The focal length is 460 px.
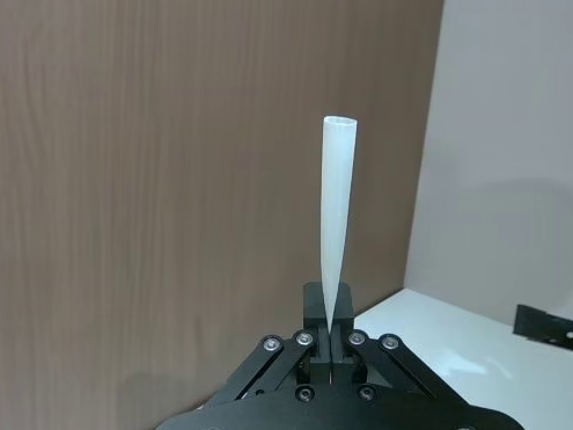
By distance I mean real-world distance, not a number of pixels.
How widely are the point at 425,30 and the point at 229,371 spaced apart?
593 millimetres

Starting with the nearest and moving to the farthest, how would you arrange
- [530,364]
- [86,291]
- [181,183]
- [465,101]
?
1. [86,291]
2. [181,183]
3. [530,364]
4. [465,101]

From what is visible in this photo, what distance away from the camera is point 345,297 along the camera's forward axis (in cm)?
16.6

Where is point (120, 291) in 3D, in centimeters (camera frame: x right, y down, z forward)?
(-14.9, 6.8, 42.0)

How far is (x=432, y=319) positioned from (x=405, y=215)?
19.1 cm

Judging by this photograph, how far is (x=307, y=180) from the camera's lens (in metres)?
0.59

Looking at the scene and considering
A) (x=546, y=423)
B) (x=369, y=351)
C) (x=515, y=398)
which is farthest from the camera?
(x=515, y=398)

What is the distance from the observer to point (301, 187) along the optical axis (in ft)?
1.91

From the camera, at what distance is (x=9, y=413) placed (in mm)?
372

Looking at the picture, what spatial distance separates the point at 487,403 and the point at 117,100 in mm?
555

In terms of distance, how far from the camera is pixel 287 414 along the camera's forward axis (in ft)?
0.44

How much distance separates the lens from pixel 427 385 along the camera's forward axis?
0.15 meters

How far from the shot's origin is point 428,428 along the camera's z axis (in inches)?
5.05

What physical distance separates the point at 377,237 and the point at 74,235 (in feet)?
1.70

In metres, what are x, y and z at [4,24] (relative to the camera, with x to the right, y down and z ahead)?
(-0.185, -0.125, 0.300)

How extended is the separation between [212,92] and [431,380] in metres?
0.36

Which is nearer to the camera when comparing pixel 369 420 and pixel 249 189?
pixel 369 420

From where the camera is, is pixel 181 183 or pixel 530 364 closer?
pixel 181 183

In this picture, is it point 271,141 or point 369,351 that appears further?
point 271,141

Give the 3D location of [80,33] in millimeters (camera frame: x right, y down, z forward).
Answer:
(-152, -134, 336)

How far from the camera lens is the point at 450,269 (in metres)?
0.83

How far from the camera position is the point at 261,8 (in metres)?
0.46

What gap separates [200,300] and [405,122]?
1.494ft
